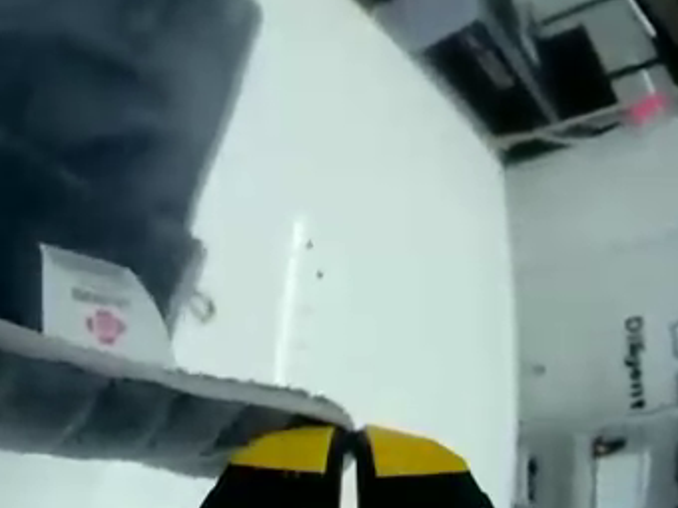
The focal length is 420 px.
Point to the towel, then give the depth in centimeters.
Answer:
(12, 134), 22.2 centimeters

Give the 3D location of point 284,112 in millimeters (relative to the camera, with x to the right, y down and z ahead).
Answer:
(-61, -157, 448)

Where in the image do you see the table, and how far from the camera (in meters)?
[351,255], 0.485 meters

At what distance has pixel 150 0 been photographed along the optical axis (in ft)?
1.08

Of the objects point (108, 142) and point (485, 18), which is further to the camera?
point (485, 18)

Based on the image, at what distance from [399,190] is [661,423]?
2.30 metres

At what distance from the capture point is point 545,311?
8.289 ft

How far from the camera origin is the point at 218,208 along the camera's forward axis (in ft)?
1.18

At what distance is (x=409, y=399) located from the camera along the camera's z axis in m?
0.51

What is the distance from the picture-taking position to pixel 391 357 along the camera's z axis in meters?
0.50

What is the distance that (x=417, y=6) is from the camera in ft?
7.22

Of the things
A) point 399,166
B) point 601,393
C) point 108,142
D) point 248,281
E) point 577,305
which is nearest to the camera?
point 108,142

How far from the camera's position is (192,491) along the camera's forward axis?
0.911 feet

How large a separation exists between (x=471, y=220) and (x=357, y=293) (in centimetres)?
39.6

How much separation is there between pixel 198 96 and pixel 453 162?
0.55 meters

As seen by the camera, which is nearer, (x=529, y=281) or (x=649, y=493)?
(x=649, y=493)

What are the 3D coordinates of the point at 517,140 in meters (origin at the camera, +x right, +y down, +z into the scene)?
(1.275, -0.799, 2.749)

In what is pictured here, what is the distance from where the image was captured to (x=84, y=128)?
26.9cm

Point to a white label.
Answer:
[98, 295]

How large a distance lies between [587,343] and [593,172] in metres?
1.16
